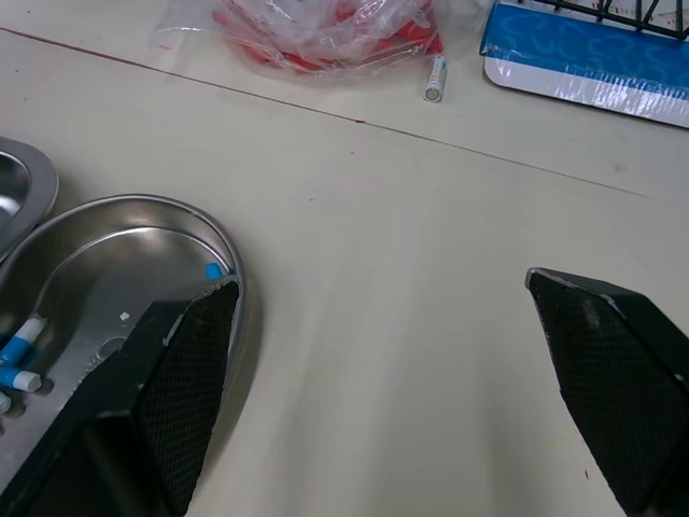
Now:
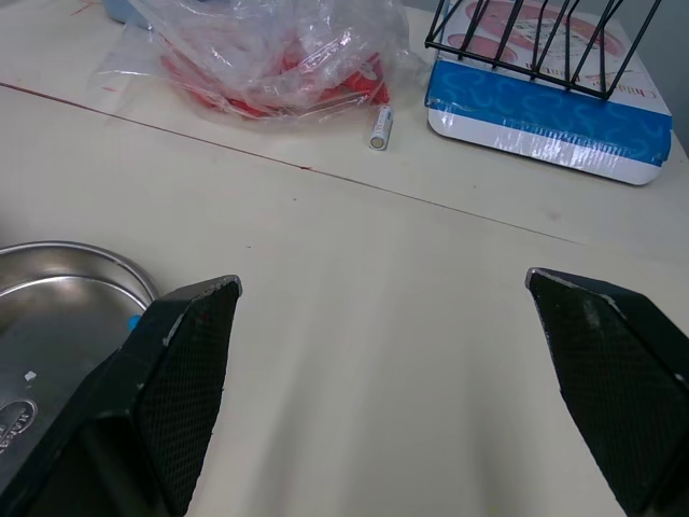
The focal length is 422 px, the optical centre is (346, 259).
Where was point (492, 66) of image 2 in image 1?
[555, 7]
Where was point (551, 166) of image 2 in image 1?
[616, 115]
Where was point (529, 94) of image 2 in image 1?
[595, 36]
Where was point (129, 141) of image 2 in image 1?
[189, 98]
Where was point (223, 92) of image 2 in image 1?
[278, 45]
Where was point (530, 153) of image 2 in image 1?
[593, 101]
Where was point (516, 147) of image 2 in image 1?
[578, 95]
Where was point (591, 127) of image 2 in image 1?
[663, 71]
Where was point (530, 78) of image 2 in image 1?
[596, 19]
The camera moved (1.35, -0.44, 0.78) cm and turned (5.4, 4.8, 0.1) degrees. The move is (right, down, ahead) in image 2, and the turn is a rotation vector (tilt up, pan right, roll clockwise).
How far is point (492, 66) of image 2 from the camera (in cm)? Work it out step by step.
Match in image 1: (555, 7)
Lens distortion: small
With the camera's turn undone = (555, 7) rotated by (-5.4, -4.8, -0.1) degrees = (504, 66)
Parallax in x = 504 - 492 = 12 px
Pixels from centre = 504 - 346 = 158 px
Depth = (focal length * move right - pixels from centre * move ahead) / parallax = (422 * 1.35 - 158 * 0.78) / 12 = (569.7 - 123.24) / 12 = 446.46 / 12 = 37.2 cm
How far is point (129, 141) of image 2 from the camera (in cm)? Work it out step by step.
Match in image 1: (189, 98)
Lens distortion: small
With the camera's turn undone = (189, 98) rotated by (-5.4, -4.8, -0.1) degrees = (153, 138)
Parallax in x = 153 - 129 = 24 px
Pixels from centre = 153 - 346 = -193 px
Depth = (focal length * move right - pixels from centre * move ahead) / parallax = (422 * 1.35 - (-193) * 0.78) / 24 = (569.7 - (-150.54)) / 24 = 720.24 / 24 = 30.0 cm
